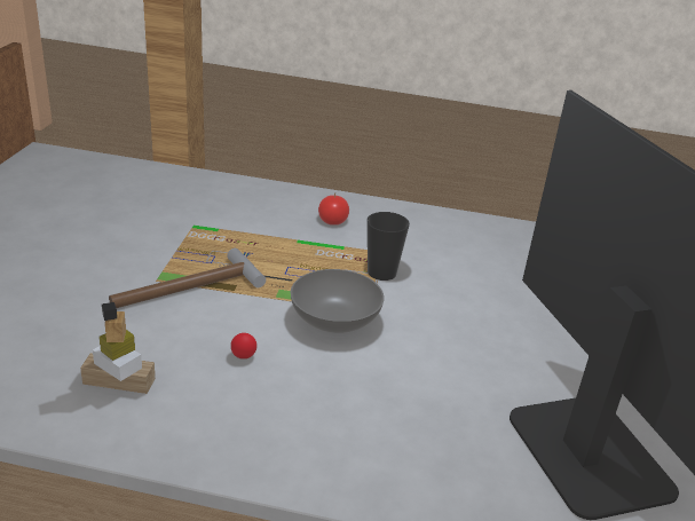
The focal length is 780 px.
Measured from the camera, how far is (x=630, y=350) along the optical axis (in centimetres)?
99.8

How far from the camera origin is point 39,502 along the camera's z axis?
1.887 meters

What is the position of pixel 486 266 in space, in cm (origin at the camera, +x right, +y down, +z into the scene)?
(28.1, 1.2, 157.8)

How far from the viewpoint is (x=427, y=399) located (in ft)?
3.986

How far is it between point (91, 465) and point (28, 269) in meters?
0.533

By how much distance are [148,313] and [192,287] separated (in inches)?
4.01

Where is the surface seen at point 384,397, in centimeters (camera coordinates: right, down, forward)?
(5.7, 21.5, 120.9)

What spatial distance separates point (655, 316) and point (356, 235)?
2.563 feet

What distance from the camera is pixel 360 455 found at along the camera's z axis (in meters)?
1.100

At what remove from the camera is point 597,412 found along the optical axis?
3.464 ft

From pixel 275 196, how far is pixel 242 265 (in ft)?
1.140

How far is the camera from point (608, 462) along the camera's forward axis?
111.3 centimetres

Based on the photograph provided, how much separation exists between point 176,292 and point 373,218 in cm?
39.5

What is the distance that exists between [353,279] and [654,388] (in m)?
0.592

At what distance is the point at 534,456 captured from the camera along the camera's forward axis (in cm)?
112.0

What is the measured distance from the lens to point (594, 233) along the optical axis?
1072 millimetres

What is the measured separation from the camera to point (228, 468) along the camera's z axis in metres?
1.059

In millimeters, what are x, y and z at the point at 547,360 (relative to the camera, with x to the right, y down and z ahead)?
(342, 170, 1325)
